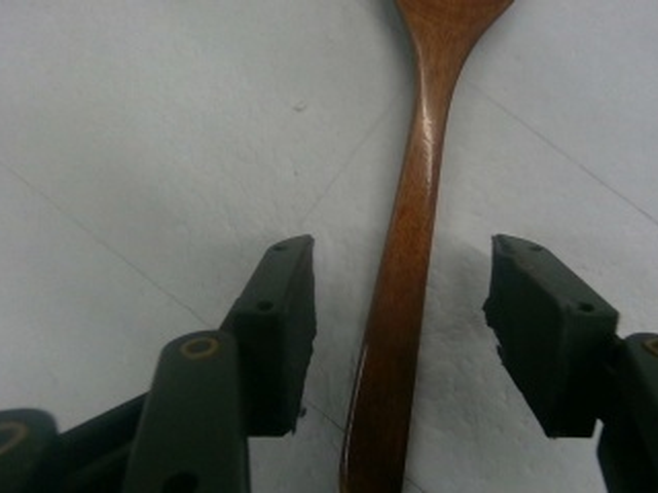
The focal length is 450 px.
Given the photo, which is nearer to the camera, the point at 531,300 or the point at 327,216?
the point at 531,300

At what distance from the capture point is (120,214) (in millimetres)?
122

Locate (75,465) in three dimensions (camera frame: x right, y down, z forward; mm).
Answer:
(-32, 27, 58)

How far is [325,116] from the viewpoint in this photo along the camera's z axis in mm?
118

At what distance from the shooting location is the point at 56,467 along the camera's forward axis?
56mm

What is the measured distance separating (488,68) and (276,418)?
0.100 meters

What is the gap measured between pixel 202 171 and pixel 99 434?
0.074m

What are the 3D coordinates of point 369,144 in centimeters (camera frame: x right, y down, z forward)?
(1.1, -2.7, 11.7)

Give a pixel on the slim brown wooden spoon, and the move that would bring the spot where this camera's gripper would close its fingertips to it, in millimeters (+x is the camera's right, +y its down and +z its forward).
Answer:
(412, 247), offset (3, -6, -2)

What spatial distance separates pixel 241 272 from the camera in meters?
0.119

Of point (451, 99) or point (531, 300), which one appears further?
point (451, 99)

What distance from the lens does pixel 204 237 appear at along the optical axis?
0.394 feet

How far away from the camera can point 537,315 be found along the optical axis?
2.85 inches

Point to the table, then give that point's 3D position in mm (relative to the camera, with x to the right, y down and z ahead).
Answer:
[83, 132], at (-64, -30, 122)

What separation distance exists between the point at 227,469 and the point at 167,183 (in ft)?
0.291

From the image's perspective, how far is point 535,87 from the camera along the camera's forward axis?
0.374 feet

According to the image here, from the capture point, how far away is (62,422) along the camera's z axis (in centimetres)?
12.2

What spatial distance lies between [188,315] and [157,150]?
0.144 feet
